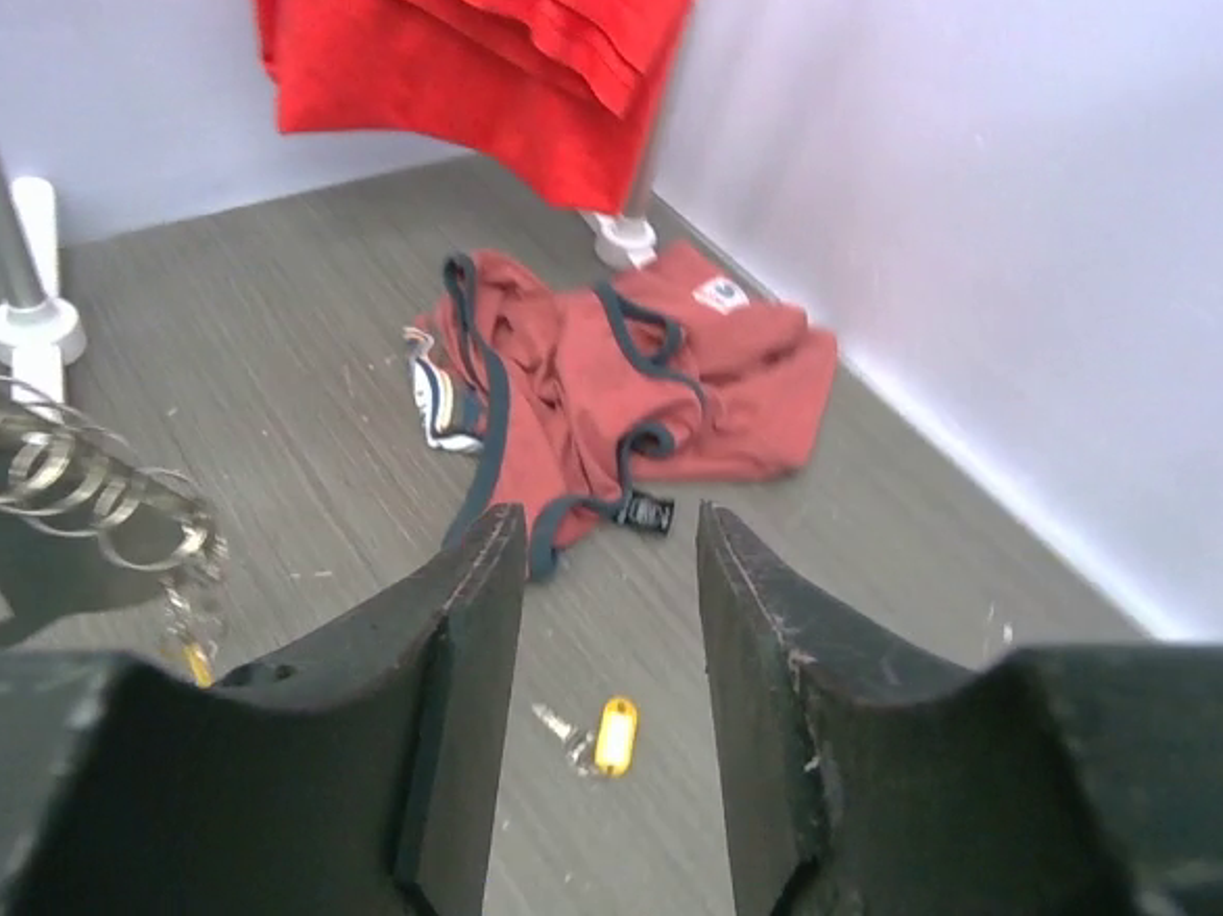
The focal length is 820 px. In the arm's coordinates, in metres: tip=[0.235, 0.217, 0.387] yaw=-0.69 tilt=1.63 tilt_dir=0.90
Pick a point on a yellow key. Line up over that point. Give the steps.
Yellow key: pixel (616, 737)
Where the gripper would land: below the image
Offset right in the image ≈ 0.074 m
Offset up in the image ≈ 0.113 m
Image right, in the arm's axes = (cos(yaw), sin(yaw)) = (cos(-0.69), sin(-0.69)) = (0.771, -0.637)
Image up, in the arm's axes = (-sin(yaw), cos(yaw)) = (0.637, 0.771)
Move = offset right × image right + offset up × image up = 0.074 × (0.771, -0.637) + 0.113 × (0.637, 0.771) = (0.129, 0.040) m
Goal = tip + move = (0.235, 0.217) + (0.129, 0.040) = (0.364, 0.257) m
Length of the move = √(0.129² + 0.040²) = 0.135 m
Lined up already (within 0.02 m)? 0.135 ≥ 0.02, so no
